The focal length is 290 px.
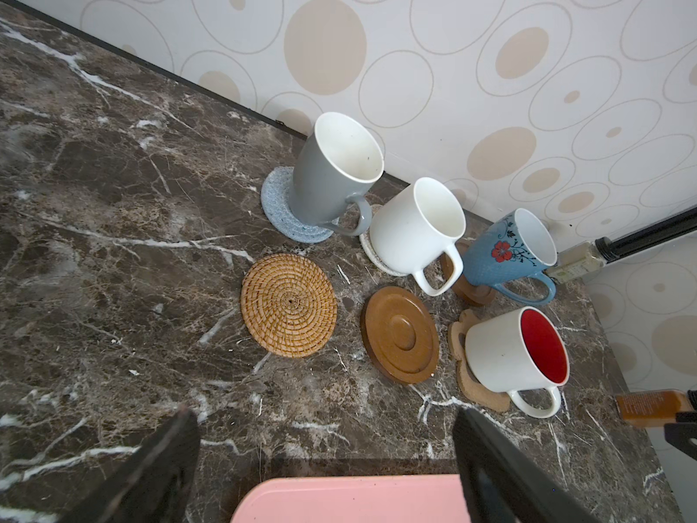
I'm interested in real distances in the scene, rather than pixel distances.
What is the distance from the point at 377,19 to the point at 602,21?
264 mm

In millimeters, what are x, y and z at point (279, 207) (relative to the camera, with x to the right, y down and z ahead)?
(-83, -60, 343)

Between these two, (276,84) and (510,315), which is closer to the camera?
(510,315)

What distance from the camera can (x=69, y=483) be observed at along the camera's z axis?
17.5 centimetres

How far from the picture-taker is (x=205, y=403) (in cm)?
23.1

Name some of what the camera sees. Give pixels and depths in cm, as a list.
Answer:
- wooden disc coaster [400,334]: 36.0 cm
- rattan coaster [289,304]: 30.1 cm

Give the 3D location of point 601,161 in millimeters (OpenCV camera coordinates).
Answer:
(433, -161, 539)

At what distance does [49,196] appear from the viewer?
23.0 cm

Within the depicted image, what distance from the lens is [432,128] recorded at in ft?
1.562

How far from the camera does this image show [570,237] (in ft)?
2.335

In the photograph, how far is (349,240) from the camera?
39.0 cm

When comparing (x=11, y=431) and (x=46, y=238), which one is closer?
(x=11, y=431)

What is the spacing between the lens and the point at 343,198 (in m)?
0.293

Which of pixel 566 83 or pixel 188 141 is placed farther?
pixel 566 83

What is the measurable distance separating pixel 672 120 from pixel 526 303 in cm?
34.4

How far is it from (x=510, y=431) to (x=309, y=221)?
0.362 meters

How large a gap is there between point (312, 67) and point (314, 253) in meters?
0.236

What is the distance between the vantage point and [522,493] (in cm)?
7.0
